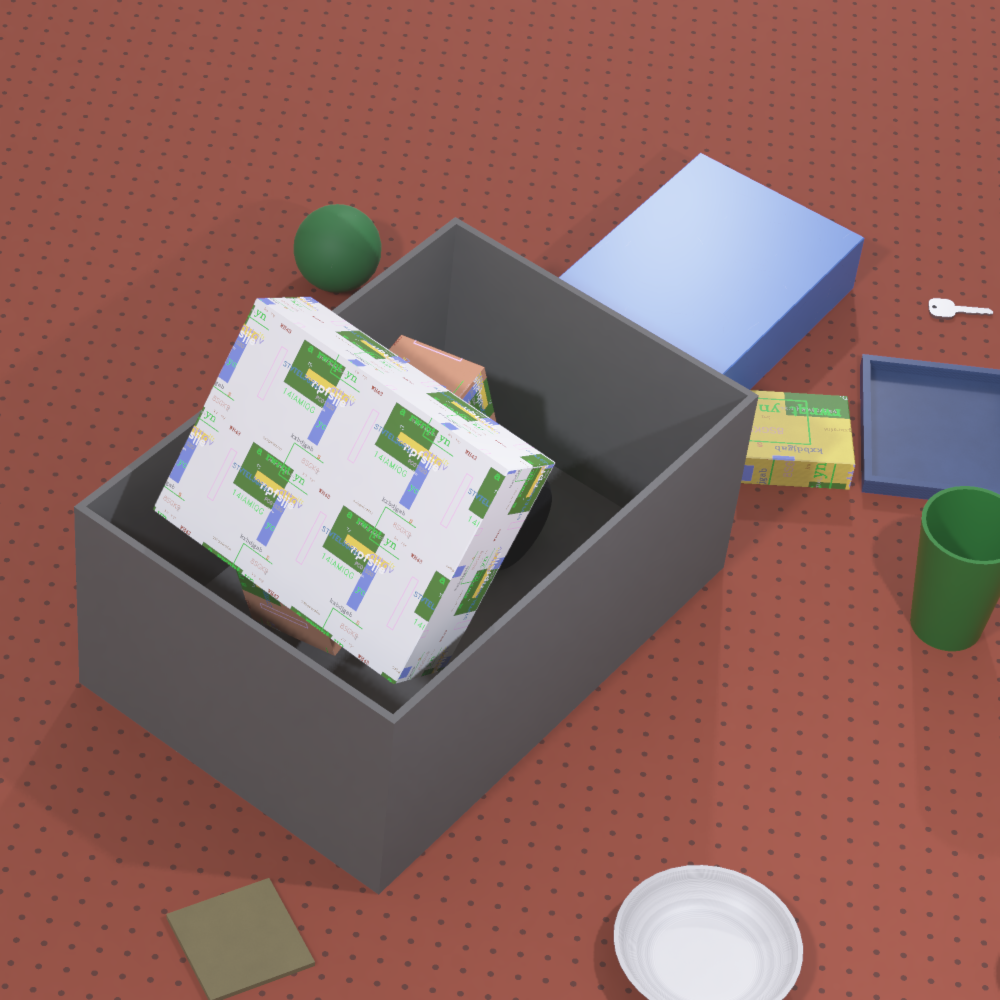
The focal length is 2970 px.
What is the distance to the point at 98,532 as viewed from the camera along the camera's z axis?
1.851 meters

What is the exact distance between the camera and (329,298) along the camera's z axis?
2.255 meters

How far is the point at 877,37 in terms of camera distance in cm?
254.0

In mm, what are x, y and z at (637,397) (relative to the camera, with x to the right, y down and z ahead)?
(95, -71, 2046)

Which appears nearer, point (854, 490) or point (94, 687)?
point (94, 687)

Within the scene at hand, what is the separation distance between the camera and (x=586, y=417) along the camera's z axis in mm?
2094

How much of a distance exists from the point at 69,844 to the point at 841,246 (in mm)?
775

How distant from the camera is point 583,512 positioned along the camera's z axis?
211.8cm

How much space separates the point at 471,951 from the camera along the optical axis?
1852 mm

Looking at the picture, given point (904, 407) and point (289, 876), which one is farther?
point (904, 407)

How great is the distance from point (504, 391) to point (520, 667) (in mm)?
321

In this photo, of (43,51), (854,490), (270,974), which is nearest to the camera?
(270,974)

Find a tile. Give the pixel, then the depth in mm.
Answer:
(240, 940), 1838 mm

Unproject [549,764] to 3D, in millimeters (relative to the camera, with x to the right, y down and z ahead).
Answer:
(33, 175, 1960)

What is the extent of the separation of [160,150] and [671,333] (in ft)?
1.511

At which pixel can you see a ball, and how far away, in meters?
[337, 248], 2.212 meters

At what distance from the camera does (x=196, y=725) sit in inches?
75.03

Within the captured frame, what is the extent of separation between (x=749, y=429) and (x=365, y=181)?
19.56 inches

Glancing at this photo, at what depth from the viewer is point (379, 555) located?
1.797m
